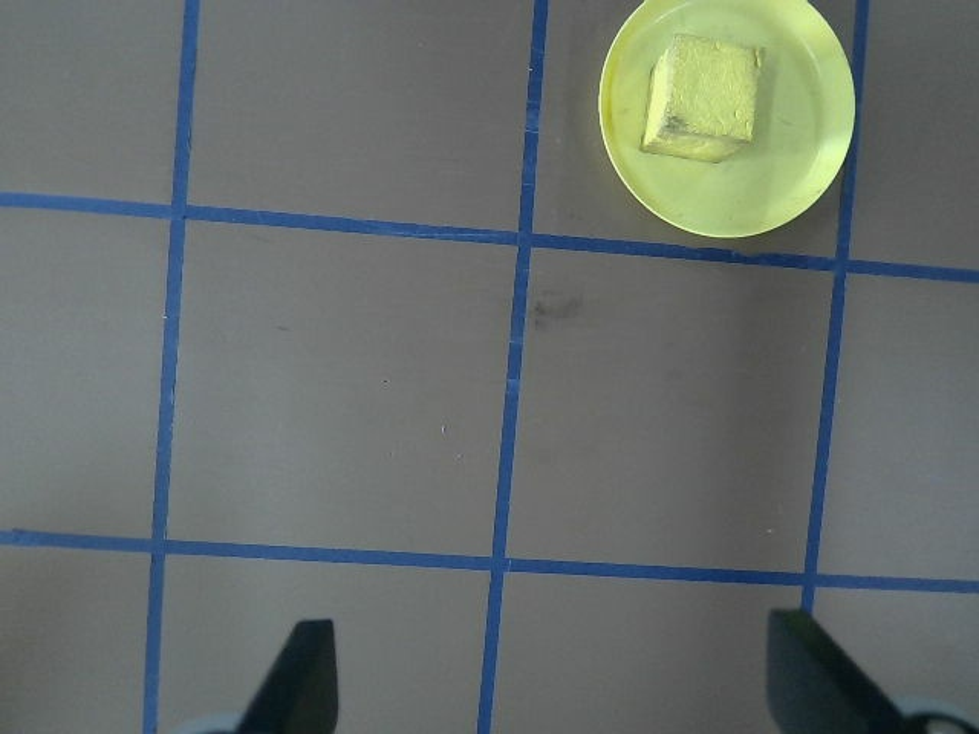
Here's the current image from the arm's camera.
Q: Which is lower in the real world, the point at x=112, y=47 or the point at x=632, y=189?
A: point at x=112, y=47
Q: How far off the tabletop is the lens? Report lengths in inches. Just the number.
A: 20
